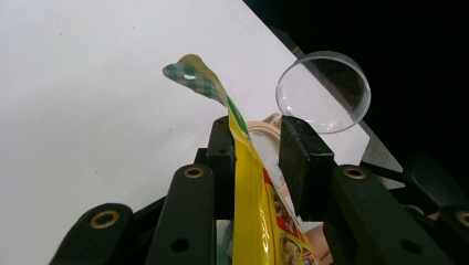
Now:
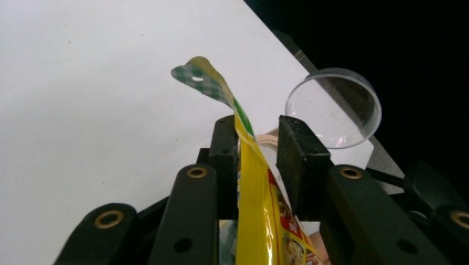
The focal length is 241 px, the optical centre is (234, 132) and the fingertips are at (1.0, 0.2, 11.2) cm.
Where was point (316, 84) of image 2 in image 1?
[305, 68]
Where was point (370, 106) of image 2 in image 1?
[359, 89]
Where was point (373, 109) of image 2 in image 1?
[363, 92]
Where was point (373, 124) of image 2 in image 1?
[363, 108]
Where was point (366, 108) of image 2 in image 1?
[356, 92]
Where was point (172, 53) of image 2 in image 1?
[163, 45]
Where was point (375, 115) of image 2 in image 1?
[365, 98]
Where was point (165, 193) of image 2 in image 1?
[159, 183]
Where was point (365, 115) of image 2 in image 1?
[355, 99]
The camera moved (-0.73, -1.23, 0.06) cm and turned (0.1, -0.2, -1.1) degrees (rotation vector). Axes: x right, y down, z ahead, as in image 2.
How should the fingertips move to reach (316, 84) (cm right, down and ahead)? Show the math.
In image 1: (305, 68)
Lens distortion: small
Without the rotation = (305, 68) rotated by (-0.1, 0.2, 1.1) degrees = (307, 70)
Disparity in y = 70 − 84 = -14 px
Pixels from centre = 70 − 132 = -62 px
Depth = (focal length × move down − pixels from centre × move ahead) / disparity = (241 × (-1.23) − (-62) × 0.06) / (-14) = (-296.43 − (-3.72)) / (-14) = -292.71 / (-14) = 20.9 cm
Right of the camera = (x − centre x) × depth / focal length = (316 − 234) × 20.9 / 241 = 7.1 cm
Down from the camera = (y − centre y) × depth / focal length = (84 − 132) × 20.9 / 241 = -4.2 cm
Offset = (right, down, depth) − fingertips = (7.1, -4.2, 20.9) − (1.0, 0.2, 11.2) = (6.1, -4.4, 9.7) cm
Between the fingers? no
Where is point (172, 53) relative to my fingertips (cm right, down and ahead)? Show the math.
In image 1: (163, 45)
Lens distortion: small
Without the rotation = (163, 45) rotated by (-0.1, 0.2, 1.1) degrees = (166, 44)
Disparity in y = 44 − 53 = -9 px, too small to triangulate
Estimated depth ≈ 33.3 cm
Right of the camera ≈ -8.7 cm
Down from the camera ≈ -11.0 cm
Offset = (right, down, depth) − fingertips = (-8.7, -11.0, 33.3) − (1.0, 0.2, 11.2) = (-9.7, -11.2, 22.1) cm
Between the fingers? no
